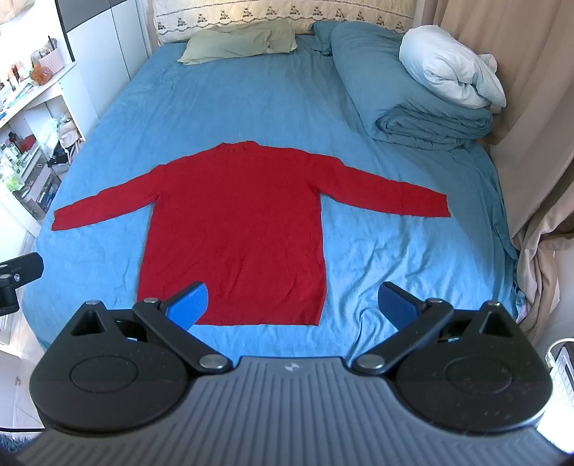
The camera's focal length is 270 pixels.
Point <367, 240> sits 639 millimetres from the camera.
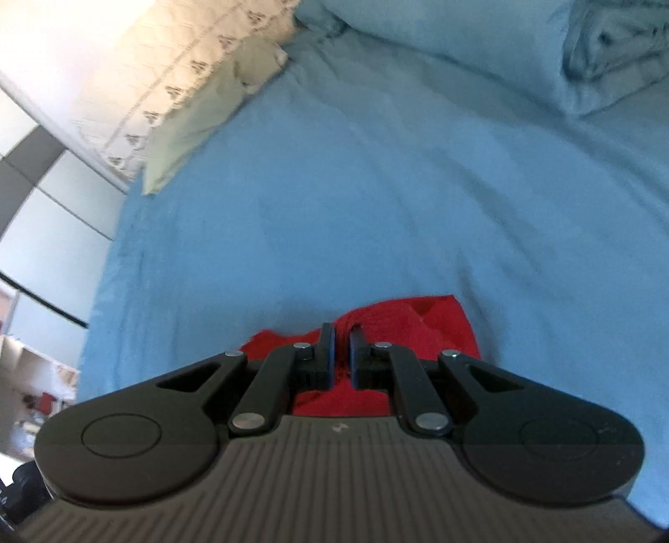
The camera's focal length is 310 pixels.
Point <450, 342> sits 212 millimetres from the camera.
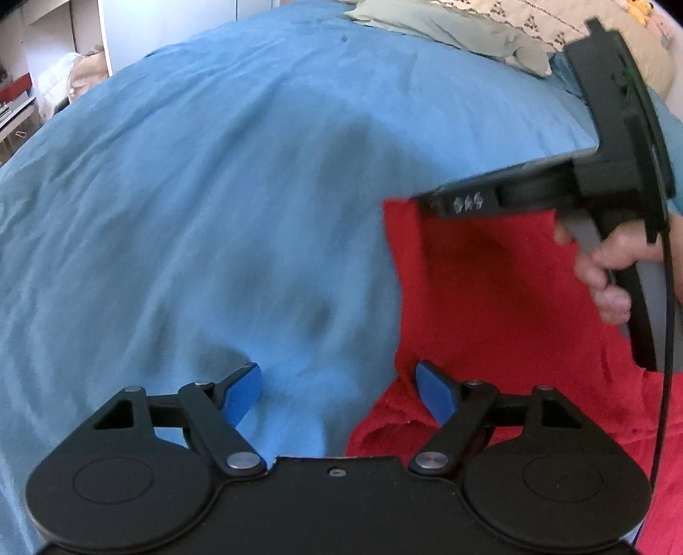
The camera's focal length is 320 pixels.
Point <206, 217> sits 193 millimetres from the camera.
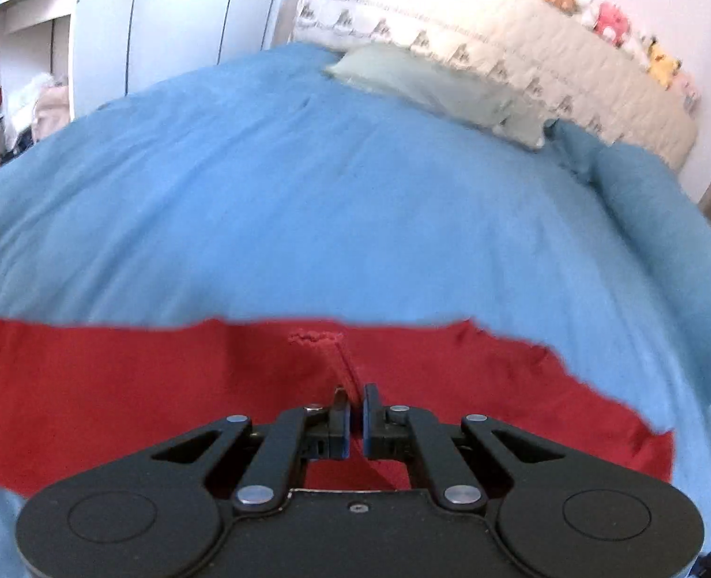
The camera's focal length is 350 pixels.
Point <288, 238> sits 330 millimetres from the camera.
